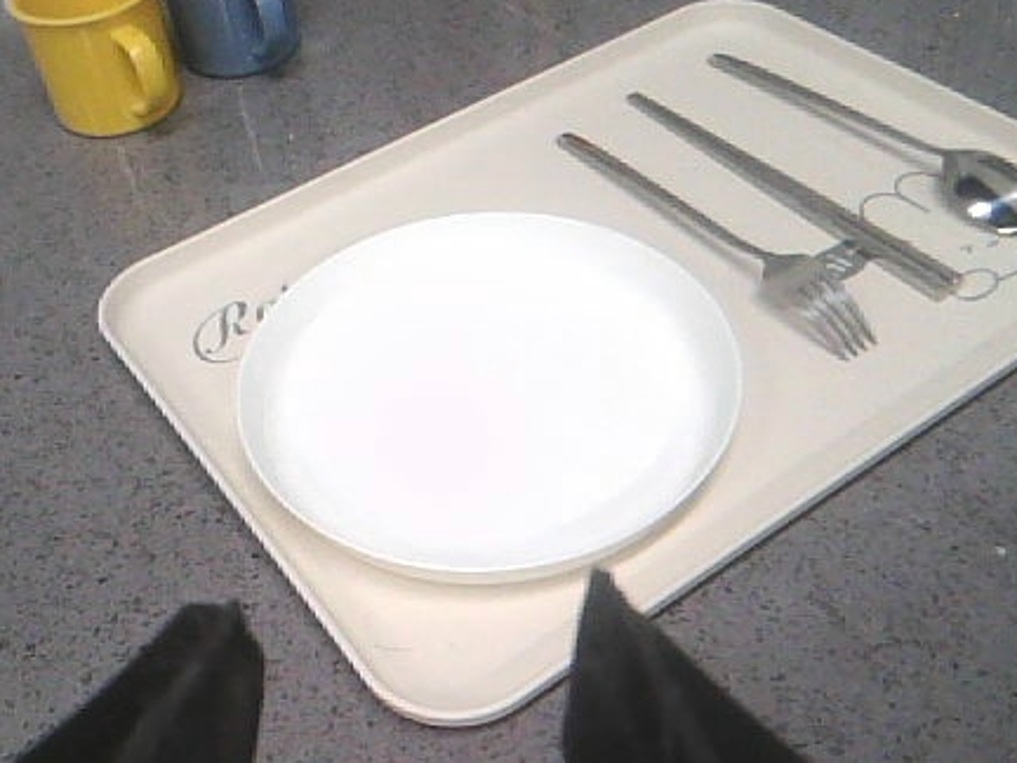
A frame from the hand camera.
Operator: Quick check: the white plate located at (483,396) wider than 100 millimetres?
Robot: Yep
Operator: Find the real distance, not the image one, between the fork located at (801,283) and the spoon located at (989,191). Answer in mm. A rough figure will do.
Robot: Around 99 millimetres.
